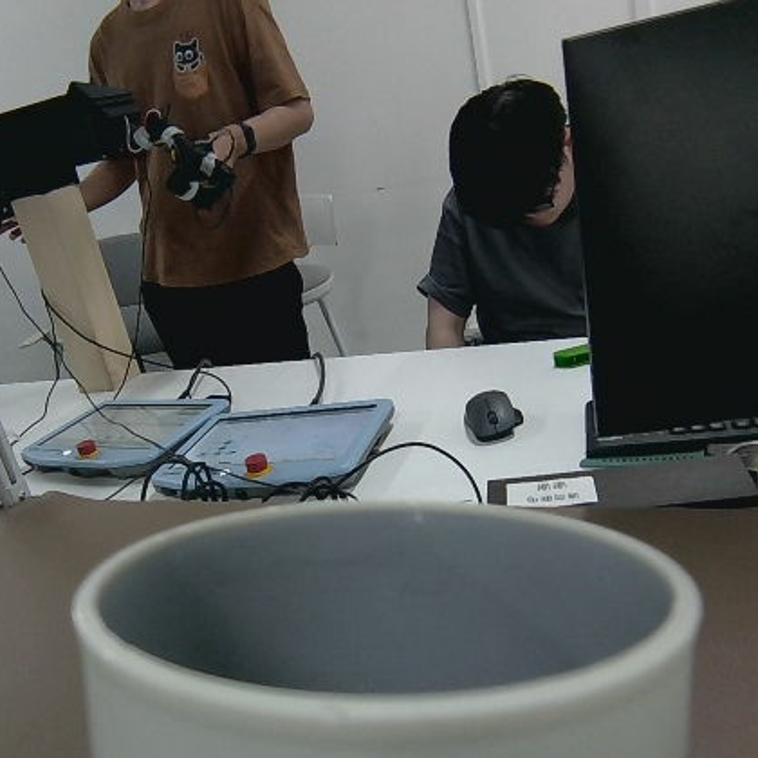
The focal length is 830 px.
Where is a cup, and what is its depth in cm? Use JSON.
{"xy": [343, 684], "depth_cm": 15.7}
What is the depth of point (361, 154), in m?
2.578
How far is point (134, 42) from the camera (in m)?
1.899
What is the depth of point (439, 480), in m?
0.996
